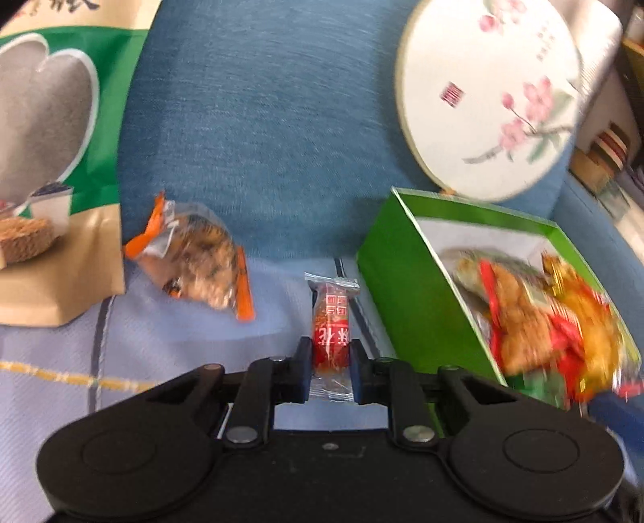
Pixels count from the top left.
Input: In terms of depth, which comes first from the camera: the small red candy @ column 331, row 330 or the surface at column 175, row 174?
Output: the small red candy @ column 331, row 330
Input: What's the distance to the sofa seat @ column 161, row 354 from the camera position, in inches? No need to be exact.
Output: 5 inches
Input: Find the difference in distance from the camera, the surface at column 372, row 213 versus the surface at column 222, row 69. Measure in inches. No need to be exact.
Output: 4 inches
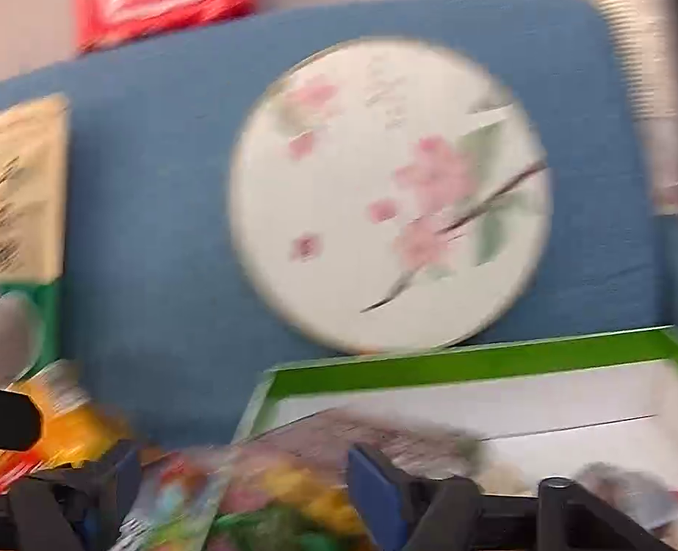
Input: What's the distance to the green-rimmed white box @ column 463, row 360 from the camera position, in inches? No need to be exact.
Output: 13 inches
